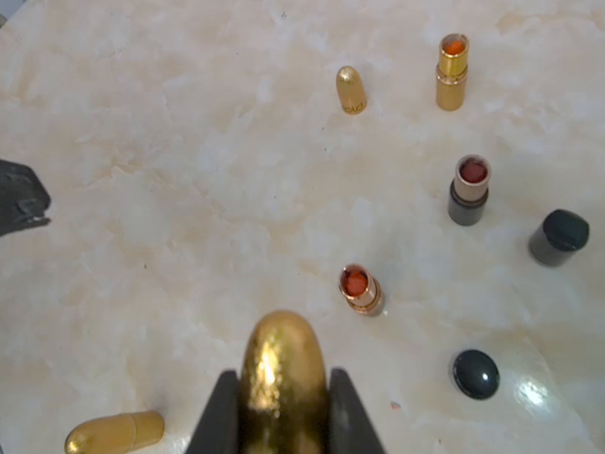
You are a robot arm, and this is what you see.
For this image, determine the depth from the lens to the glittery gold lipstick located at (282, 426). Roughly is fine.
Estimated at 3in.
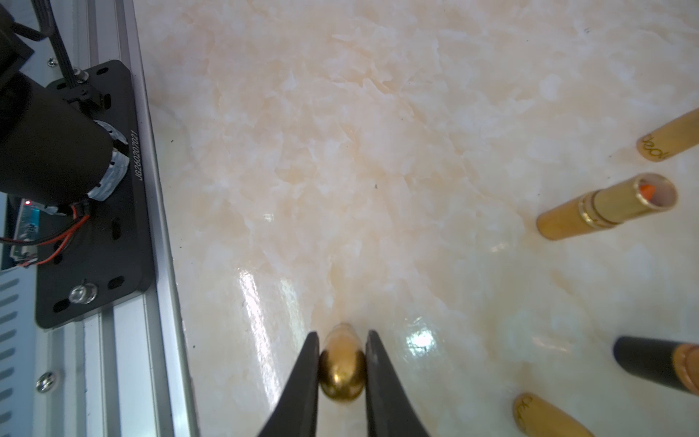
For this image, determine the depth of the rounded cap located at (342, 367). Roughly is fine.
Estimated at 3in.
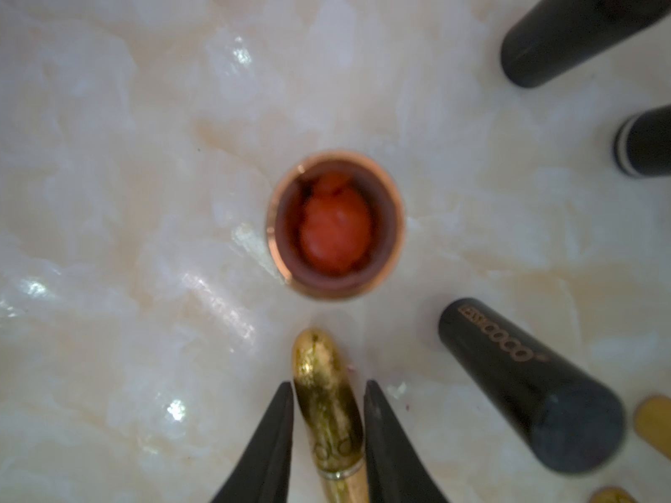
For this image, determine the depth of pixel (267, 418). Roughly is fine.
Estimated at 3in.
